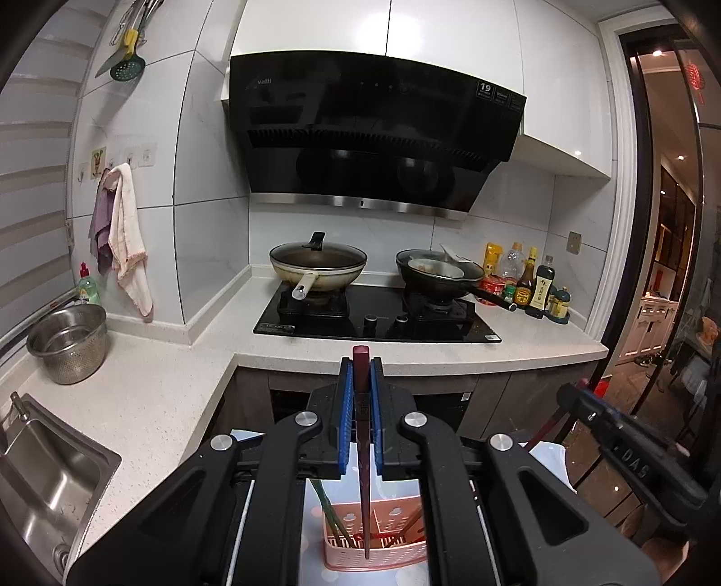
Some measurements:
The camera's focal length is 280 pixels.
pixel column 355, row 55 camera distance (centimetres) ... 53.8
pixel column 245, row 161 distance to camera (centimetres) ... 85.3
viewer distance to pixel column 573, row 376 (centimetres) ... 79.2
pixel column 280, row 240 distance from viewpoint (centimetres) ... 112.7
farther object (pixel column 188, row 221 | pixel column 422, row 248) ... pixel column 422, row 248
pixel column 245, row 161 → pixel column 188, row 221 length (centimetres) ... 39.7
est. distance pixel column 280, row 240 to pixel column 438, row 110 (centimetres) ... 79.9
